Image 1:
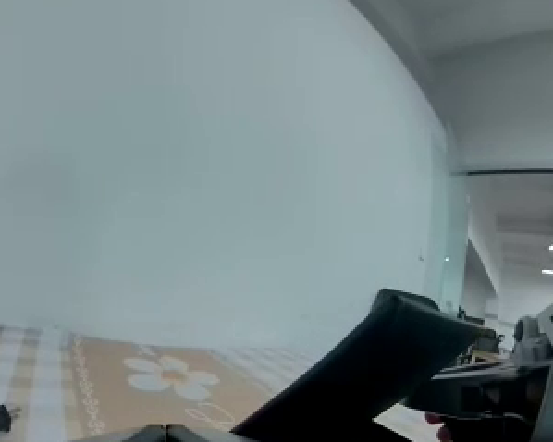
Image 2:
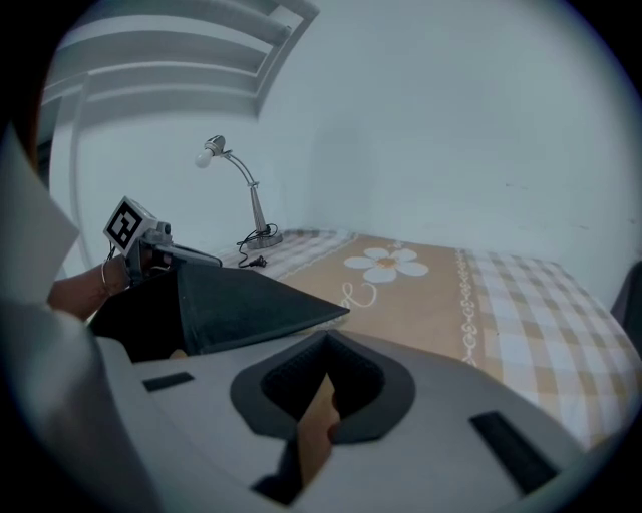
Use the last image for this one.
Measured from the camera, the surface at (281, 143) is 61.3 cm away.
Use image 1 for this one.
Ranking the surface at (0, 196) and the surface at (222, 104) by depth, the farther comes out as the surface at (222, 104).
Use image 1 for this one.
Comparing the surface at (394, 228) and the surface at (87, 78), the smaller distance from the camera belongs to the surface at (87, 78).
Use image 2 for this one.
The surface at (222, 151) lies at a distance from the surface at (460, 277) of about 68.0 cm.
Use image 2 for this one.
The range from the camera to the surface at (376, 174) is 42.1 cm.
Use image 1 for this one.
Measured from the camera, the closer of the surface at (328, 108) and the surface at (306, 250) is the surface at (306, 250).
